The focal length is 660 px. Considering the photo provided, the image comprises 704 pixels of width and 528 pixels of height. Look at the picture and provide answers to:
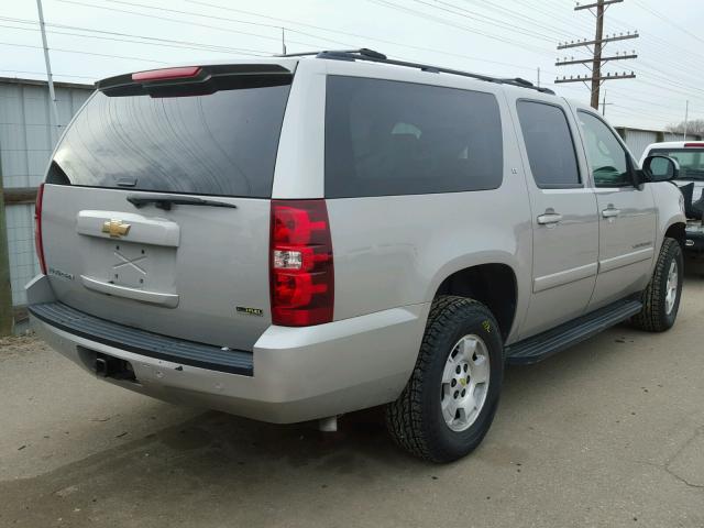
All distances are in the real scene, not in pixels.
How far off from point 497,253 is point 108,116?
83.0 inches

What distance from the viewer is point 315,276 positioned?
101 inches

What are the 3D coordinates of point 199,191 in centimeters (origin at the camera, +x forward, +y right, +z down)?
(273, -63, -30)

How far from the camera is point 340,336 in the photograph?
2.66 m

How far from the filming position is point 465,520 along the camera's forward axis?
2875 millimetres

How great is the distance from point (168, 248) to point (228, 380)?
618 mm

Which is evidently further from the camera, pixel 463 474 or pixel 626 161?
pixel 626 161

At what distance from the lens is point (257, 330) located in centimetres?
263

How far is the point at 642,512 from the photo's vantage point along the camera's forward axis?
2.93 m

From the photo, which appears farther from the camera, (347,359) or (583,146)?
(583,146)

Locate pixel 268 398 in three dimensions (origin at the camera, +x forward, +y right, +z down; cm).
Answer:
(259, -33, 53)

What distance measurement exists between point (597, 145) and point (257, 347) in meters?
3.35

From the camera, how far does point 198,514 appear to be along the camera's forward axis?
293 cm

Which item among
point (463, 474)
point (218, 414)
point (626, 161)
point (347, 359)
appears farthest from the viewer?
point (626, 161)

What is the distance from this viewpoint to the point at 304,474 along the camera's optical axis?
331cm

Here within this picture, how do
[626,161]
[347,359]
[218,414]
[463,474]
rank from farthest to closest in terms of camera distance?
1. [626,161]
2. [218,414]
3. [463,474]
4. [347,359]

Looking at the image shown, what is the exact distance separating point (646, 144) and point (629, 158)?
48.0 ft

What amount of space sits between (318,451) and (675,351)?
135 inches

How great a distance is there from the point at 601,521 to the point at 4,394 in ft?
12.3

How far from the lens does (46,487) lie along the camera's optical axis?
126 inches

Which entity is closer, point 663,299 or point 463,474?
point 463,474

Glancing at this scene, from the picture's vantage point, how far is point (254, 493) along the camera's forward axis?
312 centimetres

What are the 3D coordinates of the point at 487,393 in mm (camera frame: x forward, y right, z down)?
(3541, 729, 694)
